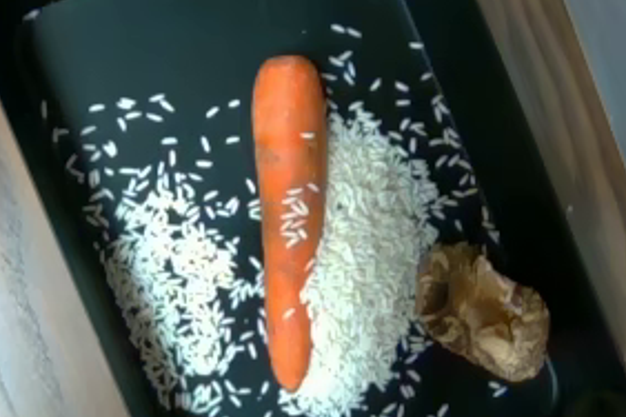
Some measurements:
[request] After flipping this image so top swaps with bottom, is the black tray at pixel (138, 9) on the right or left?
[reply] Left
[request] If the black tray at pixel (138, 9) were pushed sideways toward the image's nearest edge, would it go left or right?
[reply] Left
